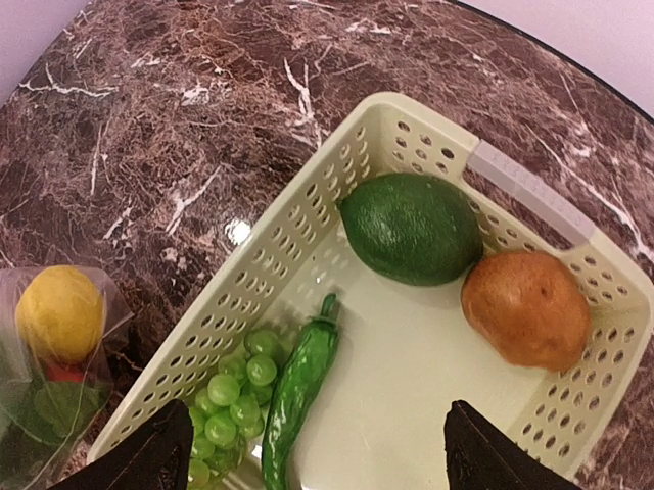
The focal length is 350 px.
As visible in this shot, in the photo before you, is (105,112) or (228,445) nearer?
(228,445)

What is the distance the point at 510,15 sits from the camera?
28.2 cm

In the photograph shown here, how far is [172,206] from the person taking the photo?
0.276 meters

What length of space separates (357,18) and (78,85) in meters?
0.355

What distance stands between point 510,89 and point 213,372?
0.333m

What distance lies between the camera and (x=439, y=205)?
18.2 cm

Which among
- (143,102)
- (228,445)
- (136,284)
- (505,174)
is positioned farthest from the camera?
(143,102)

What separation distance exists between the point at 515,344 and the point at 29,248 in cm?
45.2

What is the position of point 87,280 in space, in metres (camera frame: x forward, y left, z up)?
(0.230, 0.178, -0.027)

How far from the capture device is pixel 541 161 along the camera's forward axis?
240 millimetres

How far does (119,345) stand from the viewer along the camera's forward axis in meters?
0.242

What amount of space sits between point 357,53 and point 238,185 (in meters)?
0.164

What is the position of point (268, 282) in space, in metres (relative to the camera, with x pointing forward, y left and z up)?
(0.211, 0.030, -0.022)

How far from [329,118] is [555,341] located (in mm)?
230

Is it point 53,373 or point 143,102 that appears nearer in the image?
point 53,373

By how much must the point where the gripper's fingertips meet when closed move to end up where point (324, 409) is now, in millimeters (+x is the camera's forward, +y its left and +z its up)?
(125, -4, -59)

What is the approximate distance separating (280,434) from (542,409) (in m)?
0.170

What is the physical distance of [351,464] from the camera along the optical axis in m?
0.206

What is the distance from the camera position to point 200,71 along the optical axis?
0.312 m

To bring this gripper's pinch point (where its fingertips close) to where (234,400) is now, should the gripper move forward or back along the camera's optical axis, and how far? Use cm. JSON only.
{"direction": "forward", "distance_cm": 9.0}

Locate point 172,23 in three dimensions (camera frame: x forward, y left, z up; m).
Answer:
(0.345, 0.178, 0.272)

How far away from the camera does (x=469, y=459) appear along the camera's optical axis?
0.074m

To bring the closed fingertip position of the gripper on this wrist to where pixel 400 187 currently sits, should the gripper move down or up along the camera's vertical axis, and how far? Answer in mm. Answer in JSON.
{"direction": "up", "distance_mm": 84}

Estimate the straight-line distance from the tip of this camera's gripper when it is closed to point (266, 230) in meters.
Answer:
0.102

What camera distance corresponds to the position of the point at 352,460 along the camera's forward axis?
0.677ft

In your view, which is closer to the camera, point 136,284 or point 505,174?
point 505,174

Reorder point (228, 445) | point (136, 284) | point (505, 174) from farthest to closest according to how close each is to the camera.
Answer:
point (136, 284) → point (228, 445) → point (505, 174)
